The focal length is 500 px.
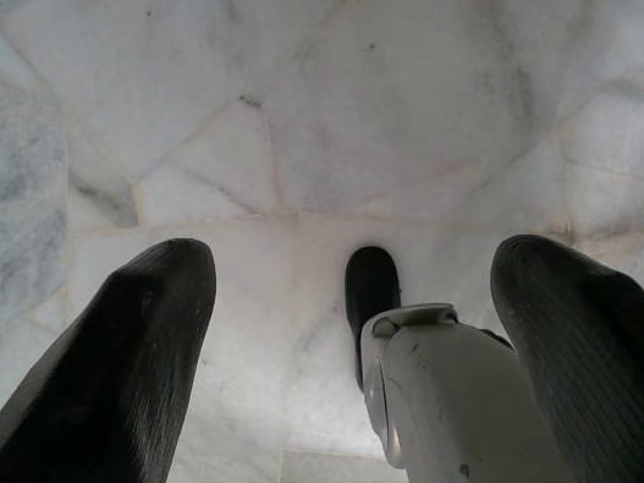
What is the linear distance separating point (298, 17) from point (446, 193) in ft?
1.03

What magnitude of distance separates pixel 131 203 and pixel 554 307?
0.68 metres

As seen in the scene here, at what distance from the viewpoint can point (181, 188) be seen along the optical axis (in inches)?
26.71

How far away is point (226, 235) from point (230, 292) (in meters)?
0.08

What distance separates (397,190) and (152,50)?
0.39 m

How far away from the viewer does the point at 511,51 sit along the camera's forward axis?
657mm

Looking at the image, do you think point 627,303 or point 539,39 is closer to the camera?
point 627,303

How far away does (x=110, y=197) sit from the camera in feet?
2.25

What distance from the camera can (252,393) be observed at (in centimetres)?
67.9

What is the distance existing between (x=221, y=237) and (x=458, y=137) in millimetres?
349

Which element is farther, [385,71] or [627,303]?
[385,71]

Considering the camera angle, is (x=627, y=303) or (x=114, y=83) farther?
(x=114, y=83)

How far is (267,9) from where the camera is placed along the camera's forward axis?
0.67 meters

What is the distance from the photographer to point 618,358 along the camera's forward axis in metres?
0.07

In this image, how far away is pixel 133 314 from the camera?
0.07 m

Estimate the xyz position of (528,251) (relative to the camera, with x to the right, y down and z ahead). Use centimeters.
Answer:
(3.9, 0.2, 9.3)

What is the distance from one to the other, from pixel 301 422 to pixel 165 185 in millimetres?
373

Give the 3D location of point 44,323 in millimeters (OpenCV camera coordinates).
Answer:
(-392, 115, 694)

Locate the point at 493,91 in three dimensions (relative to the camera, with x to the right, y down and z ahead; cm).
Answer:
(23.0, -20.3, 65.9)

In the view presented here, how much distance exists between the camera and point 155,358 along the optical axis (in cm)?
6.8

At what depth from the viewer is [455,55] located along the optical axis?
2.161 ft
